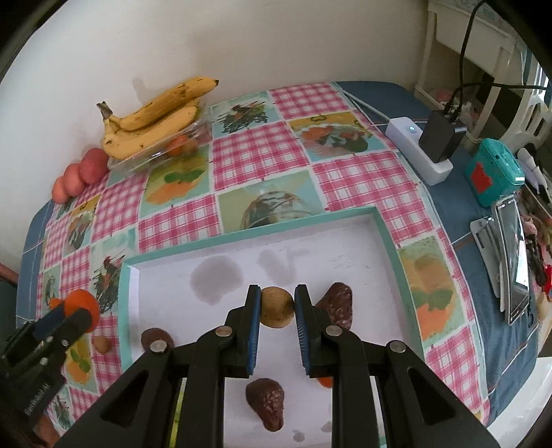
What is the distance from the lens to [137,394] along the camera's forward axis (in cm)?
4.3

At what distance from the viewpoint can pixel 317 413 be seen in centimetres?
14.3

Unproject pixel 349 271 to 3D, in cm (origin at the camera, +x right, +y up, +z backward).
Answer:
(7.3, -3.4, -19.6)

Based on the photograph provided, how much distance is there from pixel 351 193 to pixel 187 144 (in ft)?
0.793

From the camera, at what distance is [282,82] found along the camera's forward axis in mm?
349

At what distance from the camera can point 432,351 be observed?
0.488 ft

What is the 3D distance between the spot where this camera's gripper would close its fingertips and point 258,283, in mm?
77

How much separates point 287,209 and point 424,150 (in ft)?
0.678

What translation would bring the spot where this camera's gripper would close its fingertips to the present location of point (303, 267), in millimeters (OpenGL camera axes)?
(27, 6, -75)

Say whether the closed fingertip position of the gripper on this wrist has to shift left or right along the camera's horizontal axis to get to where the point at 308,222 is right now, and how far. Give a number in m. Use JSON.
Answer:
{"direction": "right", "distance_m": 0.031}

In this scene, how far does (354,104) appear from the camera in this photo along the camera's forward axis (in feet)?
1.016

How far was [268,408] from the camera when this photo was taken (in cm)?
12.8

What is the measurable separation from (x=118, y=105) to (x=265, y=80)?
12.41 inches

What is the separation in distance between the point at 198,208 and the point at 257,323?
19.5 centimetres

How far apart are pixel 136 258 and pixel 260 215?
0.505 feet

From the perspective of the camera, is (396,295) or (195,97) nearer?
(396,295)

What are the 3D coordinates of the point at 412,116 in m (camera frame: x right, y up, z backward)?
(0.261, 0.229, -0.292)

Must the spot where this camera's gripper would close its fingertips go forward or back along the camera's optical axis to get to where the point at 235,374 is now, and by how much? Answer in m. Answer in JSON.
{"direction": "back", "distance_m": 0.067}

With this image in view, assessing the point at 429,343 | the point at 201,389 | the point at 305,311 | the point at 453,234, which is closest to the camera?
the point at 201,389

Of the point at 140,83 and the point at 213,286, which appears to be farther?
the point at 140,83

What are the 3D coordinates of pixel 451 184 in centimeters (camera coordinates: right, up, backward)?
(25.8, 7.6, -22.2)

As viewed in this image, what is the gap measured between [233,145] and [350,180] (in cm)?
17.6

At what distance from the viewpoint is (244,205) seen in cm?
24.0

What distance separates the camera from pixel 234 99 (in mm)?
355

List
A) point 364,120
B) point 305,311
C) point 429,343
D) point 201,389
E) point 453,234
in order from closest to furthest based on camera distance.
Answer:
point 201,389 → point 305,311 → point 429,343 → point 453,234 → point 364,120

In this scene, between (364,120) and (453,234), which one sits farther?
(364,120)

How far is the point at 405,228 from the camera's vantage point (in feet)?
0.682
